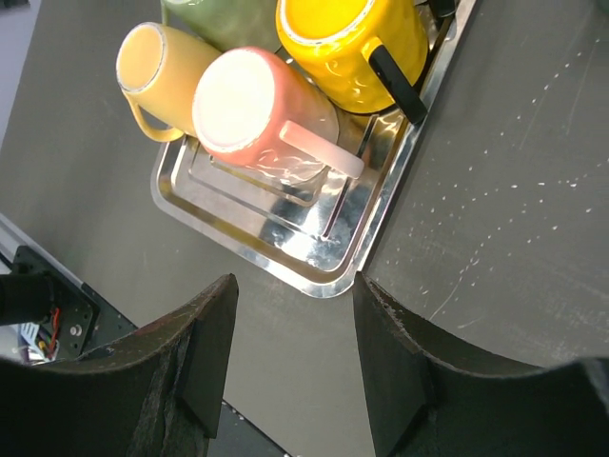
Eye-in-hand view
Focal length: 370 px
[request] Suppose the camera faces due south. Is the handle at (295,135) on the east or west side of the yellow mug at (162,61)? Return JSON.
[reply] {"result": "west"}
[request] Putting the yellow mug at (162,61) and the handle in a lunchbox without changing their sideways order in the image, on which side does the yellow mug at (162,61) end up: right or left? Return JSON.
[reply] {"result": "left"}
